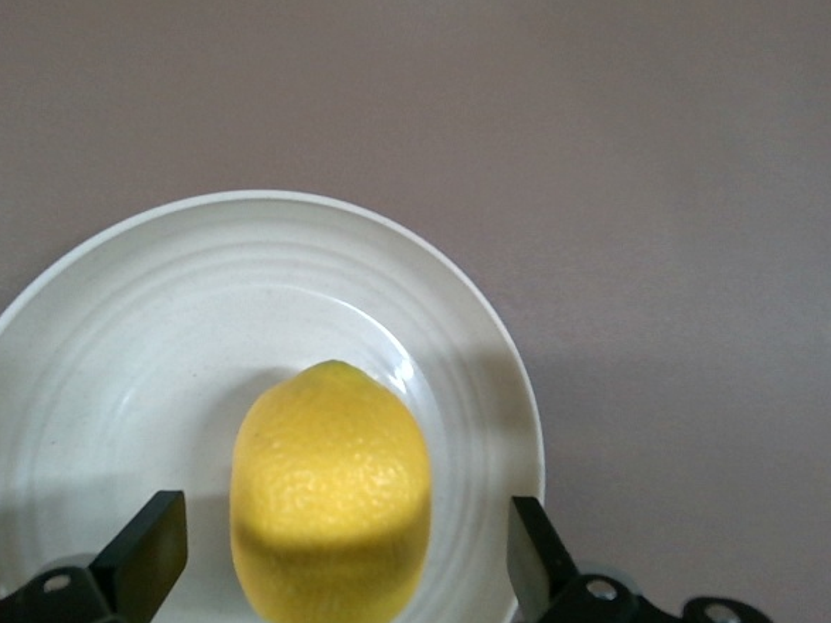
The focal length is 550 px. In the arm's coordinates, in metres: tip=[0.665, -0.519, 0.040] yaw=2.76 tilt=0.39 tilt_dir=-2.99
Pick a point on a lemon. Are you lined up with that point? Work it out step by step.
Lemon: at (331, 472)
Where the gripper would land: (347, 522)
Gap right in the picture ≈ -0.011 m
Gap up in the picture ≈ 0.018 m
Picture right, in the arm's axes = (cos(yaw), sin(yaw)) = (cos(2.76), sin(2.76)) = (-0.928, 0.372)
Picture up, in the arm's axes = (-sin(yaw), cos(yaw)) = (-0.372, -0.928)
Move = gap right × picture right + gap up × picture up = -0.011 × (-0.928, 0.372) + 0.018 × (-0.372, -0.928) = (0.004, -0.021) m
Target = tip + move = (0.665, -0.519) + (0.004, -0.021) = (0.669, -0.540) m
Length of the move = √(0.004² + (-0.021)²) = 0.021 m
Lined up (within 0.02 m)? 0.021 ≥ 0.02, so no
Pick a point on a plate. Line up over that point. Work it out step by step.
Plate: at (105, 394)
Where the gripper would land: (347, 522)
Gap right in the picture ≈ -0.072 m
Gap up in the picture ≈ 0.039 m
Picture right, in the arm's axes = (cos(yaw), sin(yaw)) = (cos(2.76), sin(2.76)) = (-0.928, 0.372)
Picture up, in the arm's axes = (-sin(yaw), cos(yaw)) = (-0.372, -0.928)
Move = gap right × picture right + gap up × picture up = -0.072 × (-0.928, 0.372) + 0.039 × (-0.372, -0.928) = (0.052, -0.063) m
Target = tip + move = (0.665, -0.519) + (0.052, -0.063) = (0.717, -0.582) m
Length of the move = √(0.052² + (-0.063)²) = 0.082 m
Lined up already (within 0.02 m)? 0.082 ≥ 0.02, so no
